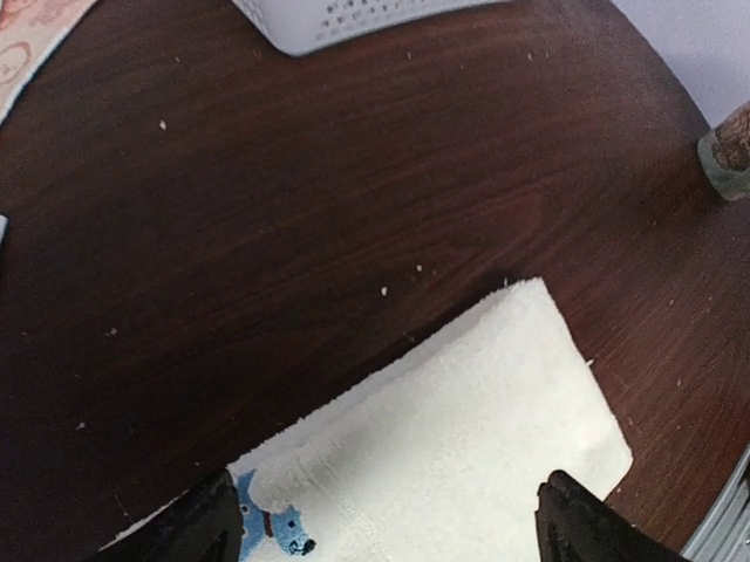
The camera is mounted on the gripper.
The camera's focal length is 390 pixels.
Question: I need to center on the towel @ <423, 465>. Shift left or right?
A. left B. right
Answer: B

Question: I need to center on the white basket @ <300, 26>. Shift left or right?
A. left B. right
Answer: A

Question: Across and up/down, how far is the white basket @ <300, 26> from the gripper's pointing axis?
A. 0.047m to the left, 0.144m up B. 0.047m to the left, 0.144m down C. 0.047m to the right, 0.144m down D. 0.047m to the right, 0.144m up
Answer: A

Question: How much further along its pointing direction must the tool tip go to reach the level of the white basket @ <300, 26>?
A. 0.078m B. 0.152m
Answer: B

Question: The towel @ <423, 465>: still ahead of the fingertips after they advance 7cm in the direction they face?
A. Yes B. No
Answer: B

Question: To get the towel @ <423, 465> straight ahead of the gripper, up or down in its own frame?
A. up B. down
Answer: B

